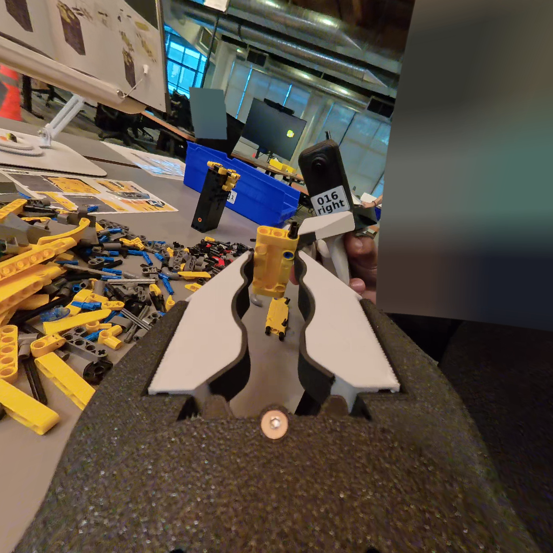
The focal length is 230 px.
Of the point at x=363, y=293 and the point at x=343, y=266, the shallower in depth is the point at x=343, y=266.
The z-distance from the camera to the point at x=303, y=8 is 385.7 centimeters.
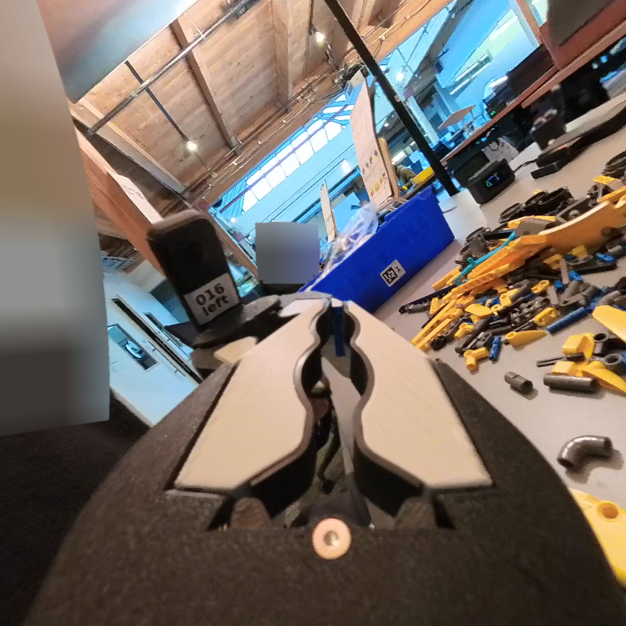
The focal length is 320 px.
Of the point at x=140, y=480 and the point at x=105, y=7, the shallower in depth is the point at x=140, y=480.
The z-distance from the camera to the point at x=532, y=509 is 5.4 centimeters.
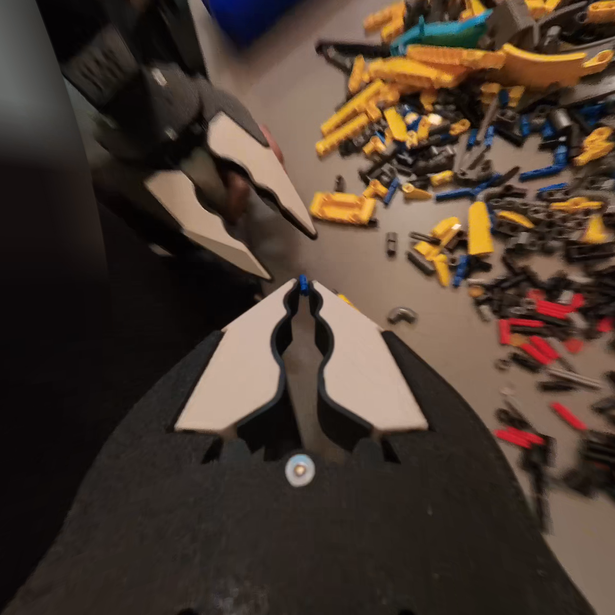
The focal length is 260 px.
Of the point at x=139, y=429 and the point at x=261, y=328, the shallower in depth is the point at x=139, y=429.
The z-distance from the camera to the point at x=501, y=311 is 16.8 centimeters.
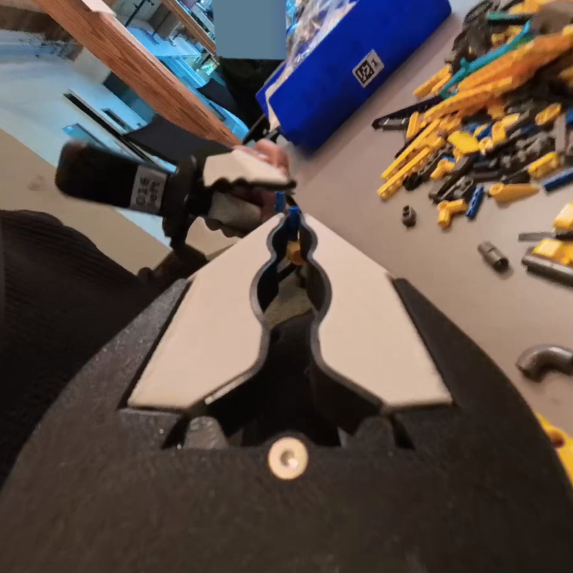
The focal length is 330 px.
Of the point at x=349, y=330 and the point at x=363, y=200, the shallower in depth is the point at x=349, y=330.
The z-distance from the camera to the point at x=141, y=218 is 399.6 centimeters.
